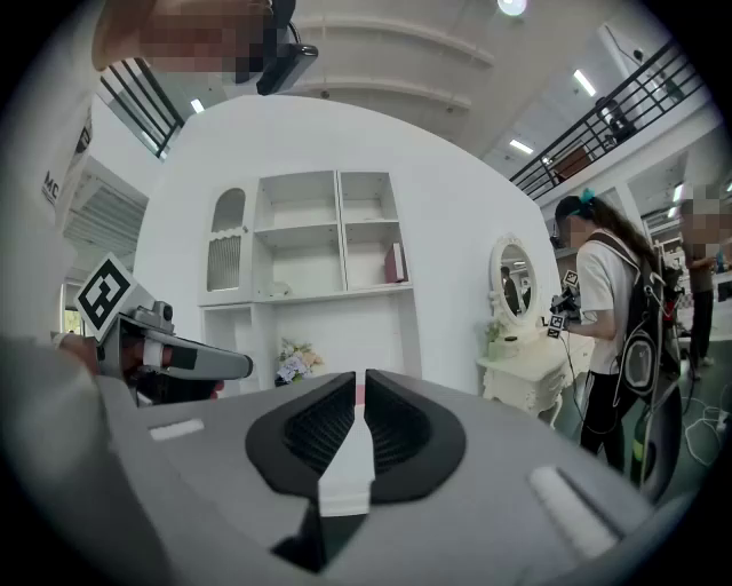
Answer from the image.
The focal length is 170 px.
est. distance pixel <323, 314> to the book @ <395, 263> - 478 mm
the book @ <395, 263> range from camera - 757 mm
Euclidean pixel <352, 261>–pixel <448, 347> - 790 mm
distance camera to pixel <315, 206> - 995 mm
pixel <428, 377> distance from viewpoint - 954 mm
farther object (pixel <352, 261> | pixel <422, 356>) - pixel <352, 261>
